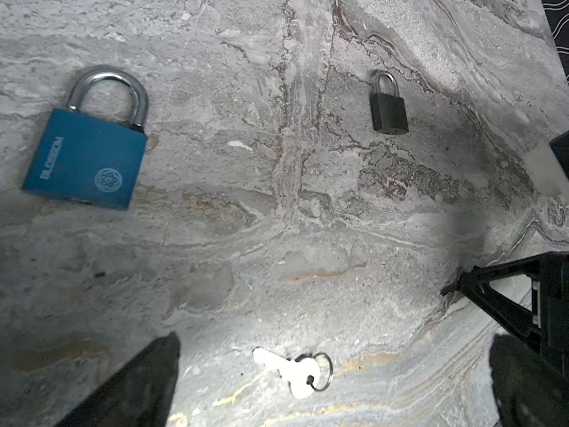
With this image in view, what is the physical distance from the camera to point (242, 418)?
0.18 metres

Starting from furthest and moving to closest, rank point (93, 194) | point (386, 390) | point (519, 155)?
point (519, 155)
point (386, 390)
point (93, 194)

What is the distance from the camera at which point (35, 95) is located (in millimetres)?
161

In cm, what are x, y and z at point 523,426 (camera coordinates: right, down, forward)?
(6.1, 5.0, 8.0)

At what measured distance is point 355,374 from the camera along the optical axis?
0.21 meters

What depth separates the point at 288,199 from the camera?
20.9 centimetres

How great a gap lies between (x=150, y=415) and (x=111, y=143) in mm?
110

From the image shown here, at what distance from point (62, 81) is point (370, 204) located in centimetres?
19.0

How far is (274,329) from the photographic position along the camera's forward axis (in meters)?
0.20

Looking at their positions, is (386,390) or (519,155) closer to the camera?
(386,390)

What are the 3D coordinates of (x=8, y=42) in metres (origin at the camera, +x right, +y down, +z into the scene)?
(-0.121, -0.072, 0.159)

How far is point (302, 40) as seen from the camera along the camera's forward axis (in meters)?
0.23

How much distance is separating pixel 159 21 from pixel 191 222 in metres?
0.11

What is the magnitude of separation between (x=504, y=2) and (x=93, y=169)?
0.53 metres

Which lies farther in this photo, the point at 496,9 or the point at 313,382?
the point at 496,9

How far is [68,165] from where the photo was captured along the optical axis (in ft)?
0.49

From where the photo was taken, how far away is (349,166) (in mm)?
233

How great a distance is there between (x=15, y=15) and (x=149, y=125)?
0.07m

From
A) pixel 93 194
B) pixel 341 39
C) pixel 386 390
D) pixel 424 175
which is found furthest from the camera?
pixel 424 175

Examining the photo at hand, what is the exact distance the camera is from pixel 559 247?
35.6cm

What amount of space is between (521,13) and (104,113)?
0.56 metres

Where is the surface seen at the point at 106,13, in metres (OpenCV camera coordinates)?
(-0.091, -0.098, 0.176)

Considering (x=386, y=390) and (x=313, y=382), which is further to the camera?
(x=386, y=390)
